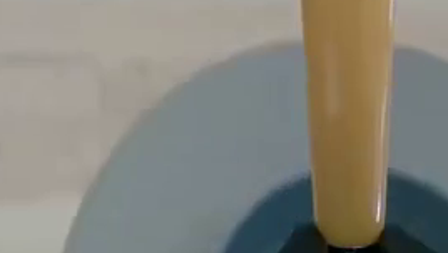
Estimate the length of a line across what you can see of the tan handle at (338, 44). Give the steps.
Physical size ~ 1.5 cm
Endpoints: (306, 44), (390, 44)
Apparent size = 390 - 306 = 84 px
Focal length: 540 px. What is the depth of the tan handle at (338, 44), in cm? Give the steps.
Depth = focal length * physical size / apparent size = 540 * 1.5 / 84 = 9.6 cm
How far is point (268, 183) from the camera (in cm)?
33.0
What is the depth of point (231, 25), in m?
0.380
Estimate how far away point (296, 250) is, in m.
0.091
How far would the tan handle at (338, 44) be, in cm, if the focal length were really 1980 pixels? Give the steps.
Depth = focal length * physical size / apparent size = 1980 * 1.5 / 84 = 35.4 cm
